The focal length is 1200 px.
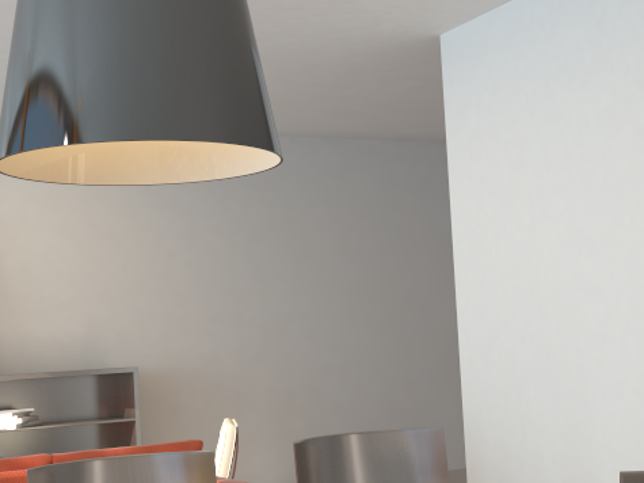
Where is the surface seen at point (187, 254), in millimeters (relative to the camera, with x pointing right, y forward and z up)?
(-1137, 10415, -113)

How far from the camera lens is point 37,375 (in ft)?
29.8

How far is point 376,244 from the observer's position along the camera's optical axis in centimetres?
1122

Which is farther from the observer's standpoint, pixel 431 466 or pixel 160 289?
pixel 160 289

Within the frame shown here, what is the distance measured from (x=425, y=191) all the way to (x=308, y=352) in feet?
6.44

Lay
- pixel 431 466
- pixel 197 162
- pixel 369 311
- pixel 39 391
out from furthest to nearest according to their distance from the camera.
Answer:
pixel 369 311, pixel 39 391, pixel 431 466, pixel 197 162

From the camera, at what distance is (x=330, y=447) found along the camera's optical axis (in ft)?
11.2

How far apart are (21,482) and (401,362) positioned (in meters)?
6.62

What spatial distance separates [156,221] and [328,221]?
161 cm

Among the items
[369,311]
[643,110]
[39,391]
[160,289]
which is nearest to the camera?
[643,110]

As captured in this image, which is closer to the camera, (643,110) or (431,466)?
(431,466)

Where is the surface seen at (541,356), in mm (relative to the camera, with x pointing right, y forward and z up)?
(1228, 6638, -641)

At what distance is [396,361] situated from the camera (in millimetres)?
11180

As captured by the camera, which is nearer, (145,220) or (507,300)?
(507,300)

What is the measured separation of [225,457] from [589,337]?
6.91 ft

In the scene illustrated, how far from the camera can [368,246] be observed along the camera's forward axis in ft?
36.7

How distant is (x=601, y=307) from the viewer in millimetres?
6165

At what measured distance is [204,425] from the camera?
1031cm

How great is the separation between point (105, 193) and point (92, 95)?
8.07 meters

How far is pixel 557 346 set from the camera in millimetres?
6504

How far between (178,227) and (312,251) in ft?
4.15

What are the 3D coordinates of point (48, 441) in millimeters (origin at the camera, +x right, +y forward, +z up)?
(-2129, 9596, -1566)

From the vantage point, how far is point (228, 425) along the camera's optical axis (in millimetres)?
6731
